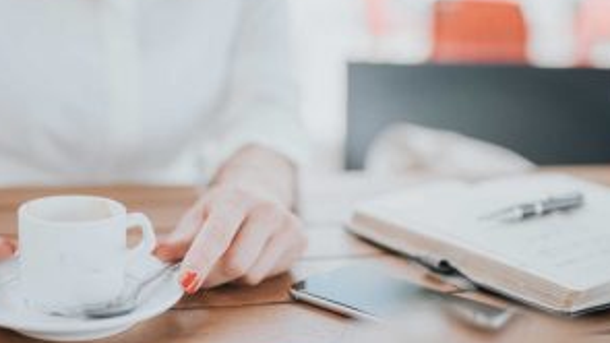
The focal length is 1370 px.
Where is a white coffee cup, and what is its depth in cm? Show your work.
Location: (77, 251)
Edges: (21, 275), (147, 220)
Span in the image = sqrt((147 - 21)^2 + (275 - 220)^2) = 137 px
Real span ≈ 7.2 cm
Depth = focal length * real span / span in the image = 1370 * 7.2 / 137 = 72.0 cm
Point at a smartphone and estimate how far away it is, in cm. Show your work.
Location: (391, 298)
Edges: (292, 286), (511, 317)
Span in the image = sqrt((511 - 292)^2 + (317 - 286)^2) = 221 px
Real span ≈ 12.7 cm
Depth = focal length * real span / span in the image = 1370 * 12.7 / 221 = 78.7 cm
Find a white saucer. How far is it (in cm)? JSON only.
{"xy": [48, 327], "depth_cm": 70.1}
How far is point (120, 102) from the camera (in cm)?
110.5
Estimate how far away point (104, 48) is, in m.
1.075
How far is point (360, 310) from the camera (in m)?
0.767
